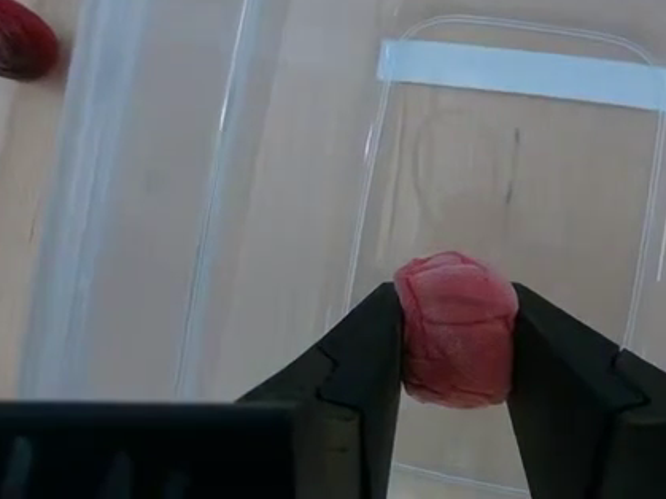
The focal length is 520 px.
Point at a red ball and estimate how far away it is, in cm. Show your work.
Location: (456, 326)
Edges: (452, 252), (468, 407)
Apparent size = sqrt((468 - 452)**2 + (407 - 252)**2) = 156 px
True size ~ 2.9 cm
Distance from the camera = focal length * true size / apparent size = 520 * 2.9 / 156 = 9.7 cm
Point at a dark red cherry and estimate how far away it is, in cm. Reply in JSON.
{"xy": [7, 35], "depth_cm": 14.1}
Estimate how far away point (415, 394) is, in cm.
9.5
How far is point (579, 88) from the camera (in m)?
0.141
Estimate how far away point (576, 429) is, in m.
0.067
